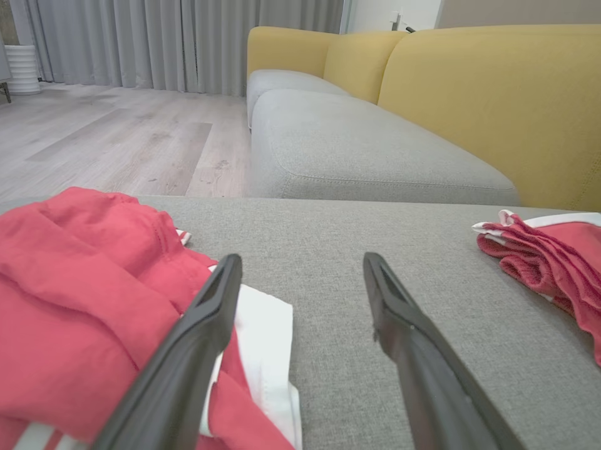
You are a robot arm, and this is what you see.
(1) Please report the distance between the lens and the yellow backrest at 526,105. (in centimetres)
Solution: 71.8 cm.
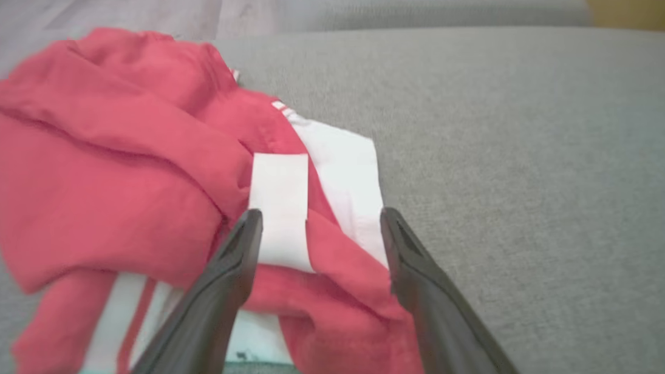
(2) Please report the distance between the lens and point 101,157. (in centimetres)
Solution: 11.5 cm.
